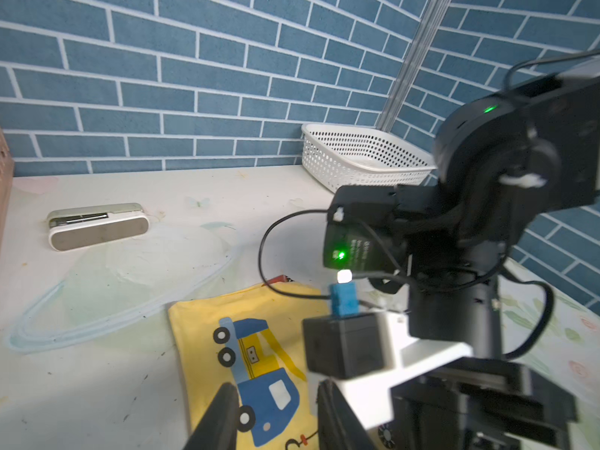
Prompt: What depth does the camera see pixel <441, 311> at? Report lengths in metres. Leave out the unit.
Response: 0.166

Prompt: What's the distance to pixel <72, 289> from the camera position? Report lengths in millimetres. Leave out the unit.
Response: 242

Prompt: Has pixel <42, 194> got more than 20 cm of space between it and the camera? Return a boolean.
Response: True

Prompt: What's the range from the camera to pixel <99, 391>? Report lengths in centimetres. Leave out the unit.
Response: 18.6

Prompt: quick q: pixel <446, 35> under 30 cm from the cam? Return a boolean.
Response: False

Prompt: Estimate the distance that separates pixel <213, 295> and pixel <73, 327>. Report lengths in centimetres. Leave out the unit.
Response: 13.4

